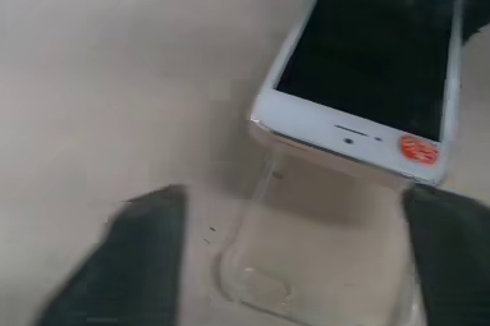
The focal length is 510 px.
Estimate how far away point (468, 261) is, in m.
0.075
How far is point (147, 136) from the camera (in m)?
0.176
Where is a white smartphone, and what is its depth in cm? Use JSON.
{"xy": [360, 91], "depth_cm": 15.6}
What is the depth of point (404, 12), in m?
0.187
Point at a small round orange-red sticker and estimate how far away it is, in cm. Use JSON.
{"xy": [417, 150], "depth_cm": 14.3}
